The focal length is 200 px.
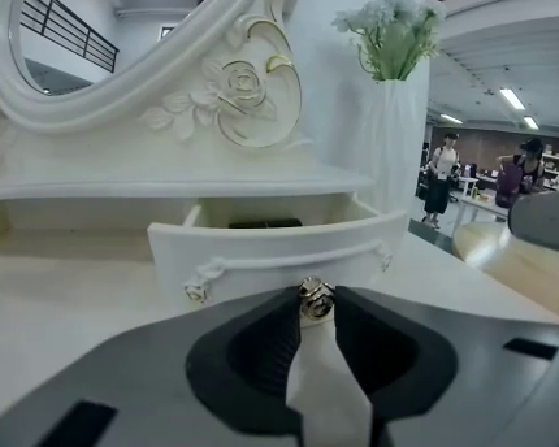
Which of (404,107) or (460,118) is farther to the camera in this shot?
(460,118)

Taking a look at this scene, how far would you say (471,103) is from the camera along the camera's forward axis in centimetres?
249.4

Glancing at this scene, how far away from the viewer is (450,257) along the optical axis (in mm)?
202

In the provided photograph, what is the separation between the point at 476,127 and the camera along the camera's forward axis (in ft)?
9.024

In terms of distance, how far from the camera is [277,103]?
0.237 meters

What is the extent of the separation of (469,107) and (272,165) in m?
5.224

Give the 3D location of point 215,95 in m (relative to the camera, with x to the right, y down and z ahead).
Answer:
(-0.086, -0.155, 0.212)

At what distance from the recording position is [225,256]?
0.106 meters

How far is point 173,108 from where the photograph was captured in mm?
212

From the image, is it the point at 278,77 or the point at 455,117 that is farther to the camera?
the point at 455,117

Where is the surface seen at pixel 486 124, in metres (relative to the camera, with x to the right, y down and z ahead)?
(4.489, -2.028, 2.465)

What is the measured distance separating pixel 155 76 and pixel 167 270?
22.7cm

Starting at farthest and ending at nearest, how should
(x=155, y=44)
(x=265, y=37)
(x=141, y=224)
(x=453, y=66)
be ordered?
(x=453, y=66) > (x=141, y=224) > (x=265, y=37) > (x=155, y=44)

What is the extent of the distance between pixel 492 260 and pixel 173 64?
622 millimetres

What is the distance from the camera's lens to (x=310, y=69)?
254 millimetres

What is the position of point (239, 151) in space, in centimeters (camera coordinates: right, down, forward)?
(-5.5, -9.5, 25.2)

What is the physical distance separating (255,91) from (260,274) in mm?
214

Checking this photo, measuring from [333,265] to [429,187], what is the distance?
367.0 centimetres

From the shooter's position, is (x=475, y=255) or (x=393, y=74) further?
(x=475, y=255)

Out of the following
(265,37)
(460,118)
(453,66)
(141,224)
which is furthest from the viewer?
(460,118)

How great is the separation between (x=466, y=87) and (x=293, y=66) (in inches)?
196.42

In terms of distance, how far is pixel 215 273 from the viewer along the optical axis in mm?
108

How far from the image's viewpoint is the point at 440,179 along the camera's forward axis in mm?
2548
